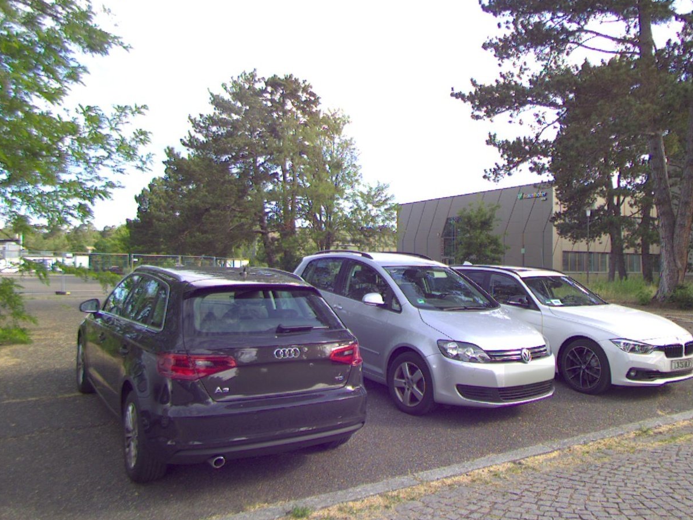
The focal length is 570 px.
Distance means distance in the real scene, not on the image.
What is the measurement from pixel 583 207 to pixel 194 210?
30.8m

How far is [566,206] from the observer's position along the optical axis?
4880 centimetres

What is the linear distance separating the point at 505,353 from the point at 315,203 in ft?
128

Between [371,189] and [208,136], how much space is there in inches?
599

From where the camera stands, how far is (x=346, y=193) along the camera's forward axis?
45.3 metres

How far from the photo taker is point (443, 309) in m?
5.97

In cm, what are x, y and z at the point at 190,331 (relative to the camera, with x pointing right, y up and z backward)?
(-100, -44, -367)

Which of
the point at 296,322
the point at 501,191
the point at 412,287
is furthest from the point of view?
the point at 501,191

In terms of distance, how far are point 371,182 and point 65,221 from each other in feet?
117

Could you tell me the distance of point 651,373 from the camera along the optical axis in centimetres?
660

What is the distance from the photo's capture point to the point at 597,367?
683cm

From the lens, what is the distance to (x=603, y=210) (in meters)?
46.1

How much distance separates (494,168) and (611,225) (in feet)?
78.7

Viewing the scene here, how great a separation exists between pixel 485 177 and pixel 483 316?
16321 millimetres

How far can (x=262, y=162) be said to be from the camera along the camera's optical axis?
47307mm

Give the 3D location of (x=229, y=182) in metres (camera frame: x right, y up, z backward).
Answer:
(-9.37, 5.98, -45.78)

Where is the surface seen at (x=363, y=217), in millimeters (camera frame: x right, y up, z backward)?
(1356, 3144, -44077)

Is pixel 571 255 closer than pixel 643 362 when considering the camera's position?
No

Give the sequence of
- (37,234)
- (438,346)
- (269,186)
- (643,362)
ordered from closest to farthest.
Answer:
(438,346), (643,362), (37,234), (269,186)

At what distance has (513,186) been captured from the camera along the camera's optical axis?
202ft

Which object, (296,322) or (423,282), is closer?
(296,322)

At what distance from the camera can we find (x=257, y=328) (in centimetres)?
385

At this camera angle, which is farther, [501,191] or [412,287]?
[501,191]
